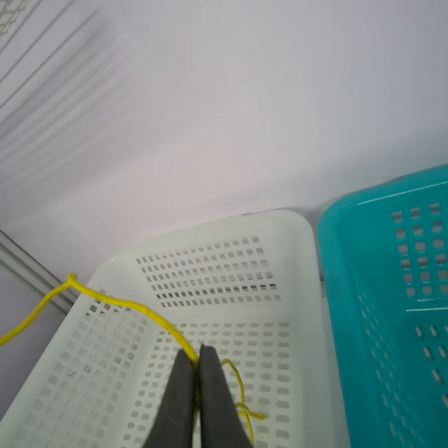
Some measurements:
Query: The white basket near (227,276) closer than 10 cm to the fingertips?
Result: No.
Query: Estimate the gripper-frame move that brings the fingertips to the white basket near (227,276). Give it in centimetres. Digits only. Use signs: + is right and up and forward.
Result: [3.9, -9.2, 15.8]
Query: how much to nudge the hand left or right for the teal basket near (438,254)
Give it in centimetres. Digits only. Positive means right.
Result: 18.3
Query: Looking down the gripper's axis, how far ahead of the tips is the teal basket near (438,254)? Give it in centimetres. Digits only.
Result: 9.1
